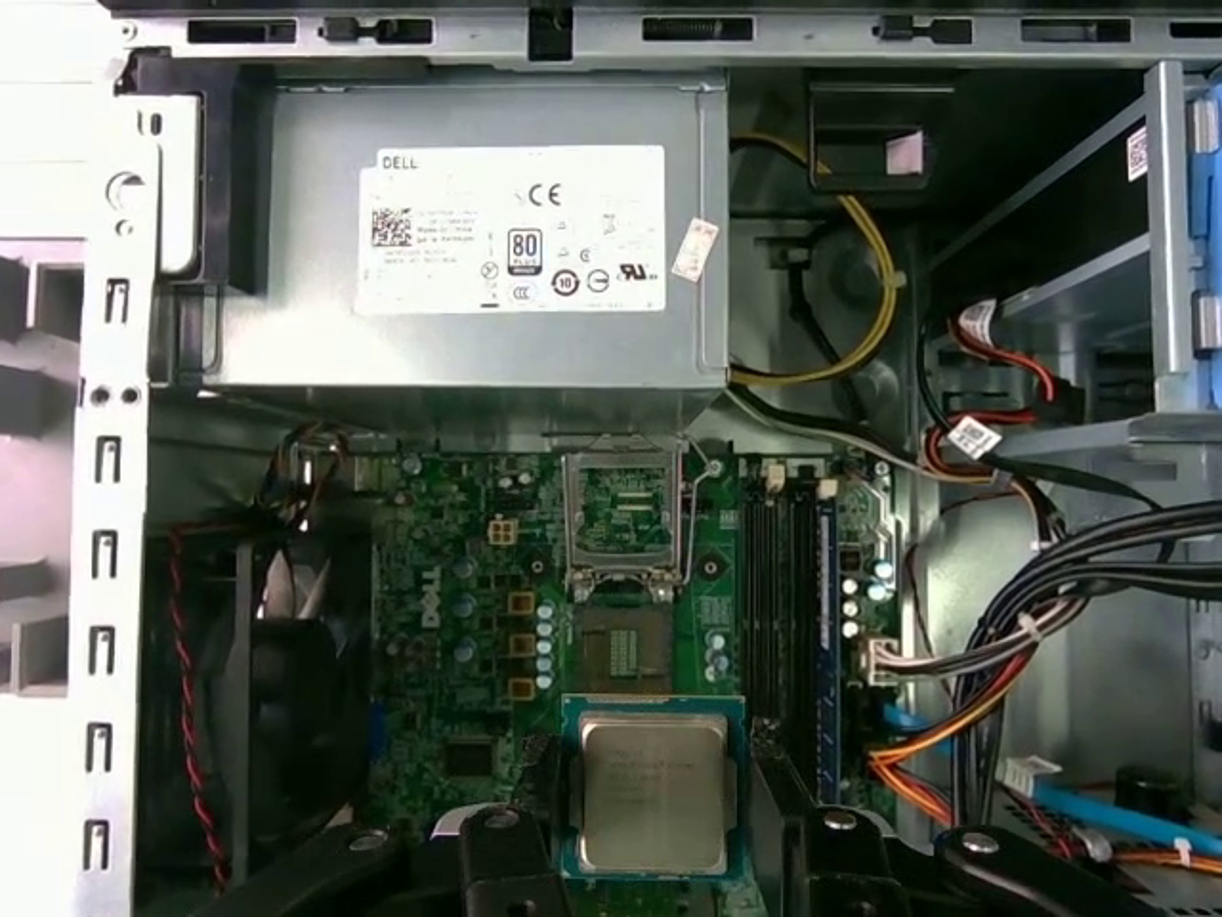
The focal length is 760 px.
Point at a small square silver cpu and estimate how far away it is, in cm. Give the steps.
Location: (655, 807)
Endpoints: (655, 871), (657, 715)
Size in pixels = sqrt((657 - 655)**2 + (871 - 715)**2) = 156 px
Actual size ~ 3.2 cm
Depth = focal length * actual size / size in pixels = 760 * 3.2 / 156 = 15.6 cm
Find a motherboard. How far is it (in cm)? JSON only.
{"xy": [621, 602], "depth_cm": 32.9}
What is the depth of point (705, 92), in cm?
19.3
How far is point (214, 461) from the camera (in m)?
0.23
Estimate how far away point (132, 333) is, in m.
0.18
